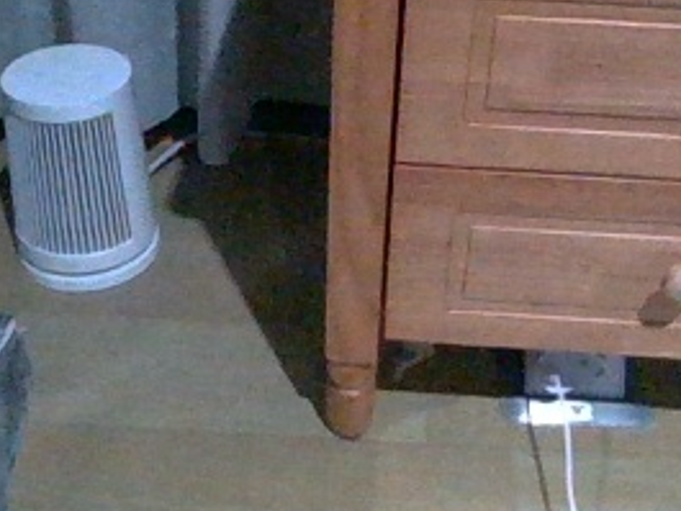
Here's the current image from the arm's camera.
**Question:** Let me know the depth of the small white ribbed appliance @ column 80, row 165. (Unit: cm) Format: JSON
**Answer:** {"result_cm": 87.4}

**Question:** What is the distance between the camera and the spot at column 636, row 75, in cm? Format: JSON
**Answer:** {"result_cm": 55.9}

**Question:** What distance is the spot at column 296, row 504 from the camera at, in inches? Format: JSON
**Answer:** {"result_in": 28.8}

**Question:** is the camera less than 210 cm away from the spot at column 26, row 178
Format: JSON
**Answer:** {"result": true}

